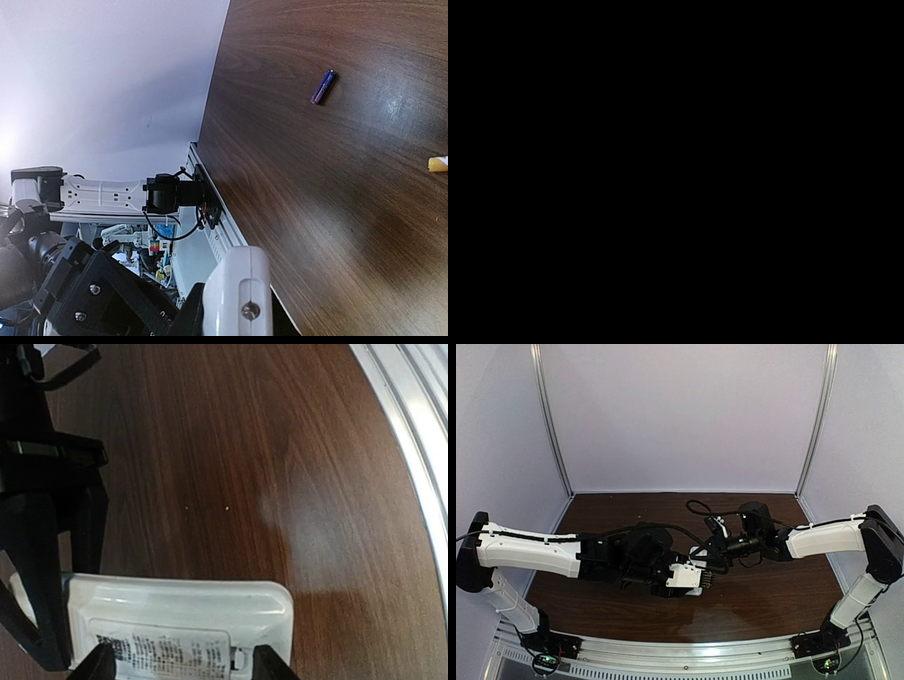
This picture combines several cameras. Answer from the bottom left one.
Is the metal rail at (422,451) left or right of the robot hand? Right
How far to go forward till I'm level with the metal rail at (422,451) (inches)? About 4.9 inches
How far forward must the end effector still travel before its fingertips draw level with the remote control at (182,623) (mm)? About 13 millimeters
